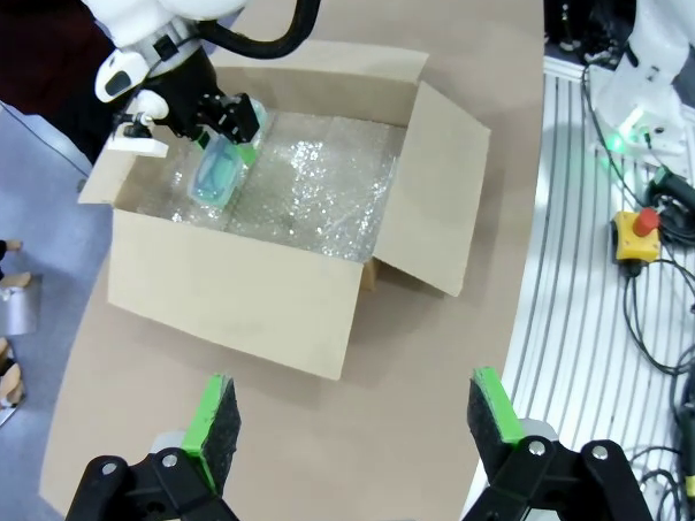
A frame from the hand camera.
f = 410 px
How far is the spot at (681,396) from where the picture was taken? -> The distance from the camera to the spot at (681,396) is 52.4 centimetres.
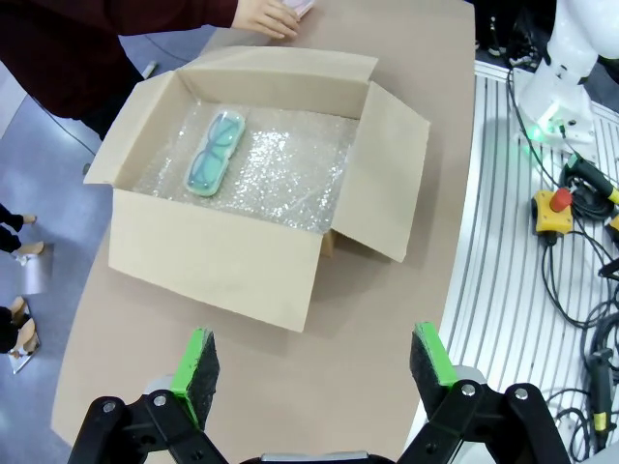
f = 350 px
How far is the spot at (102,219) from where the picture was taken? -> The distance from the camera to the spot at (102,219) is 160.0 centimetres.
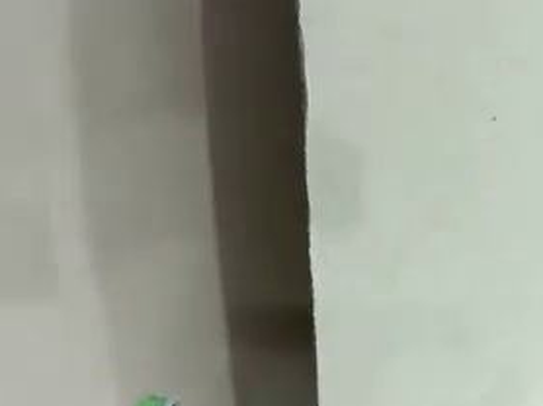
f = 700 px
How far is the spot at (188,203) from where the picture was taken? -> The distance from the camera to the spot at (188,203) is 21.7 centimetres.
